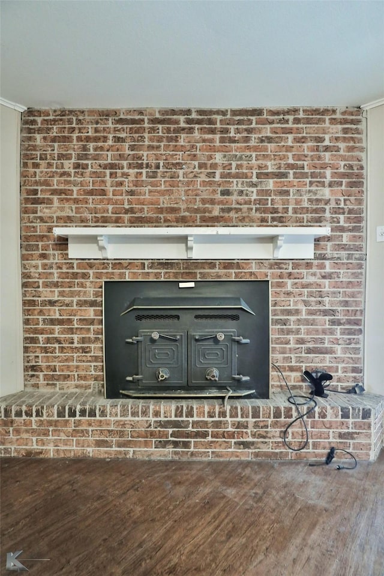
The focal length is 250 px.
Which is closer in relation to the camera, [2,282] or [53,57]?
[53,57]

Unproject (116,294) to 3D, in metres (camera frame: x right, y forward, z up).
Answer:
(-0.55, 1.82, -0.05)

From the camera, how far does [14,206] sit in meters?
1.81

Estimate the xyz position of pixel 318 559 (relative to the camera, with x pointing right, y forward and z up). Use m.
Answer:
(0.53, 1.04, -1.13)

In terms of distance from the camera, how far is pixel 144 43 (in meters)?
1.31

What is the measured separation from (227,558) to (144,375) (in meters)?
1.01

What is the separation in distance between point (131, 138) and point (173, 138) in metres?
0.31

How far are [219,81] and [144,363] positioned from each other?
1.91 metres

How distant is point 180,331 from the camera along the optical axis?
1770 mm

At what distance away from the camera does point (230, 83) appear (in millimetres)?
1589

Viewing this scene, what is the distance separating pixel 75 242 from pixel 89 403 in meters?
1.12

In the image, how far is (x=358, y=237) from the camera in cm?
183

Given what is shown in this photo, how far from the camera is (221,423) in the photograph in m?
1.64

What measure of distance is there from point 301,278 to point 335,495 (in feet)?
4.22

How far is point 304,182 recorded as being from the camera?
72.1 inches

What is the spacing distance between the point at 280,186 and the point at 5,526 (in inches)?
98.2

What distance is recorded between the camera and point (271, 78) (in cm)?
154

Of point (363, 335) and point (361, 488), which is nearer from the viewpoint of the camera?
point (361, 488)

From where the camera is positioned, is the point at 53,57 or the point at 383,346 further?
the point at 383,346

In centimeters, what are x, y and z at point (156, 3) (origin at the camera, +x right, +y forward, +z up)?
(-16, 112, 128)

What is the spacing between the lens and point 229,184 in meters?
1.83
